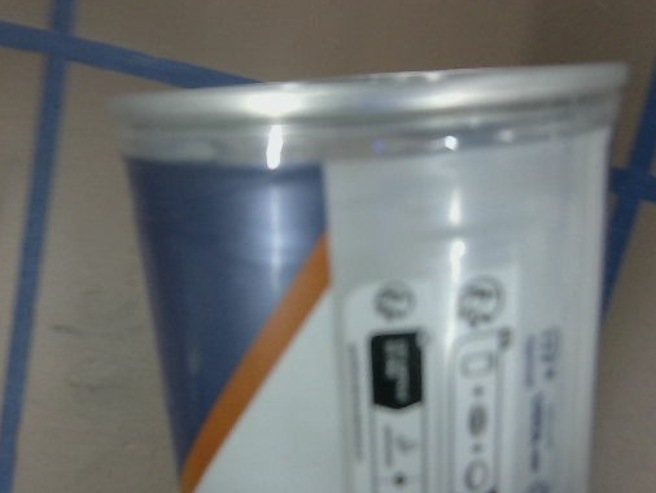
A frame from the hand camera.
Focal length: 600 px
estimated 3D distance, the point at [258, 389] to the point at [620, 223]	185 millimeters.
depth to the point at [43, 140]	251 millimeters.
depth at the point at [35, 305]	262 millimeters.
